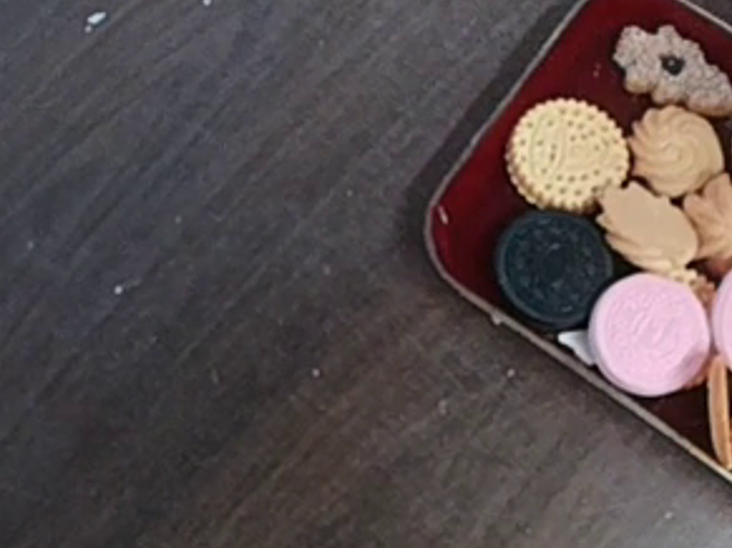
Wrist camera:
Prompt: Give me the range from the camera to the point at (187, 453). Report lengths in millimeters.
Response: Maybe 315 millimeters.

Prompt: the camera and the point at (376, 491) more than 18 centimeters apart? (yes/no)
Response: yes

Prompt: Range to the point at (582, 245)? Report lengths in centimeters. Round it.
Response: It's about 31 centimeters away.

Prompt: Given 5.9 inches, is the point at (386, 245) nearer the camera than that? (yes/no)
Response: no

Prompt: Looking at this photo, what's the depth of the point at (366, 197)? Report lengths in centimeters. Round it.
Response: Somewhere near 34 centimeters.

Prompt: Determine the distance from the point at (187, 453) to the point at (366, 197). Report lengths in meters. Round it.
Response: Estimated: 0.12 meters.

